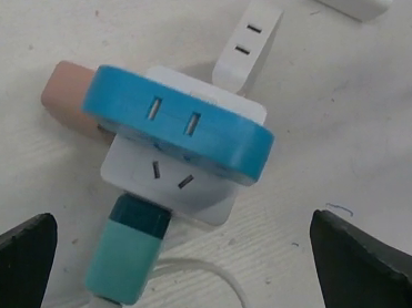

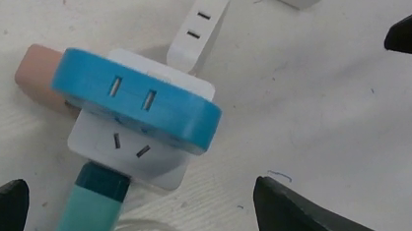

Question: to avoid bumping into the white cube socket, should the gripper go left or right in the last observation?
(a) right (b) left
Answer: a

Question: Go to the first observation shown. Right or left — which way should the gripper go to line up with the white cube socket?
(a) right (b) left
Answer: b

